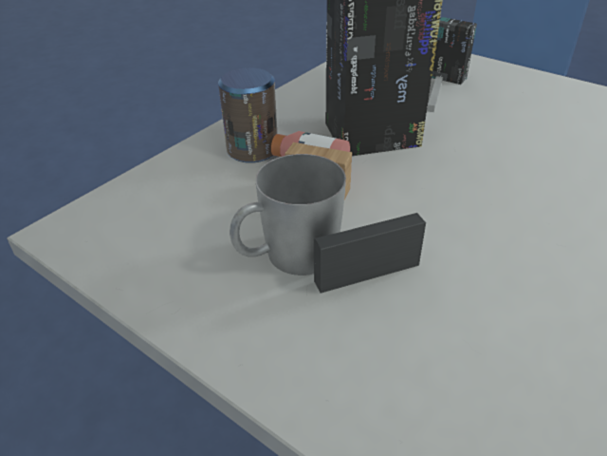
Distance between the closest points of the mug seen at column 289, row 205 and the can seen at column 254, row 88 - 14.7 centimetres
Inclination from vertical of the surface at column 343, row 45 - 0°
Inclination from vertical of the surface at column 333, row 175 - 2°
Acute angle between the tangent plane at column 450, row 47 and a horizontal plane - 90°
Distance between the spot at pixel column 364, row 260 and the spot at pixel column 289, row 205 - 10.1 centimetres
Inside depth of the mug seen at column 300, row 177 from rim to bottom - 9.3 centimetres
